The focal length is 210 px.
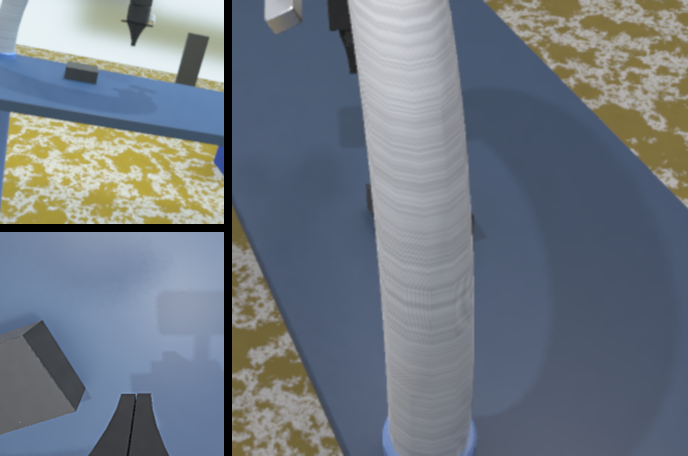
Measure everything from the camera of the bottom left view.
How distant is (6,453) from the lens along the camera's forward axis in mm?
346

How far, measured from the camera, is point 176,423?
0.280 metres

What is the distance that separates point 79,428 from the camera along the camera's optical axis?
30.6 centimetres

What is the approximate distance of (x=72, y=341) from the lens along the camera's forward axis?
0.244 meters

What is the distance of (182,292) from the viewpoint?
0.198 m

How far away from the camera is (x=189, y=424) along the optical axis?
27.7 centimetres

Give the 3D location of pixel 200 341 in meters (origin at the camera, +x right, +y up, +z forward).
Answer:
(0.102, 0.003, 0.218)

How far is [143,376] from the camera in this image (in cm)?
25.2

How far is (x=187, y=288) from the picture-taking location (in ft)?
0.640

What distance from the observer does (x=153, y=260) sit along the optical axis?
19.0cm

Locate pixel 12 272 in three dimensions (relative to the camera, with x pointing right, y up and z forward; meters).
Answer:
(-0.088, 0.067, 0.220)

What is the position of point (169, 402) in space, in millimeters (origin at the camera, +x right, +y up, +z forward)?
(78, -78, 264)
